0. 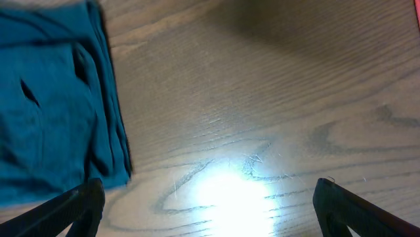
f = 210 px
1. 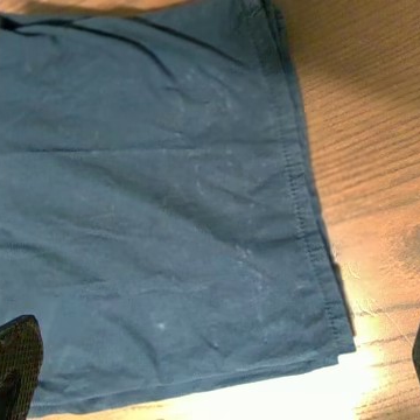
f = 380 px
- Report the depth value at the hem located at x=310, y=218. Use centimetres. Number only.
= 27.5
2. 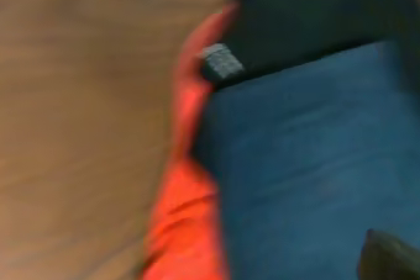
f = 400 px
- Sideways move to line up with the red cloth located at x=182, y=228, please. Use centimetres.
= 1.9 right
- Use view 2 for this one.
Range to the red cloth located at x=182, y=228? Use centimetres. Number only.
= 35.5
